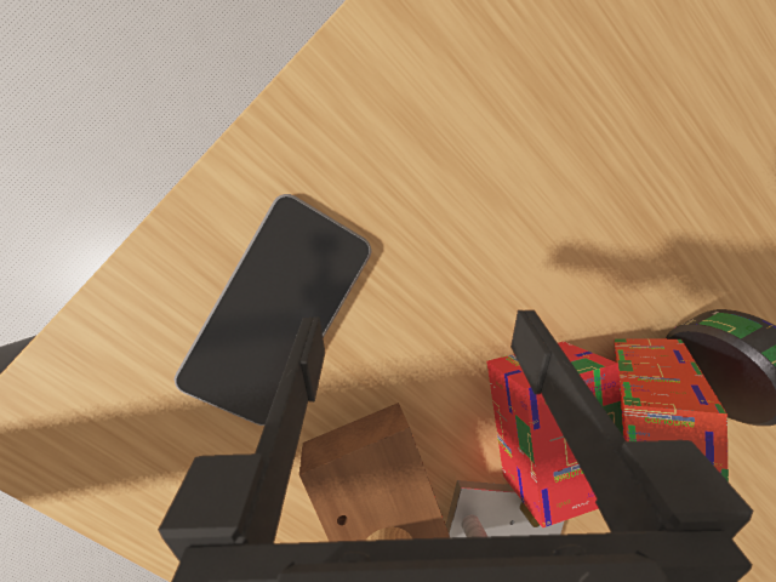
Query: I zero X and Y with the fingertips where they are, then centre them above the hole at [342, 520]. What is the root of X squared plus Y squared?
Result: approx. 6 in
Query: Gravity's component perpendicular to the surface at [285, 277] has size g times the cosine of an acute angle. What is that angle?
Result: approx. 0°
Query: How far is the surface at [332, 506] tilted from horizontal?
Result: approx. 0°
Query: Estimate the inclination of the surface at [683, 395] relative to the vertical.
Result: approx. 0°
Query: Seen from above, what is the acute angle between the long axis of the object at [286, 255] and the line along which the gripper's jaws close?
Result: approx. 57°
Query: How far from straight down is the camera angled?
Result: approx. 13°
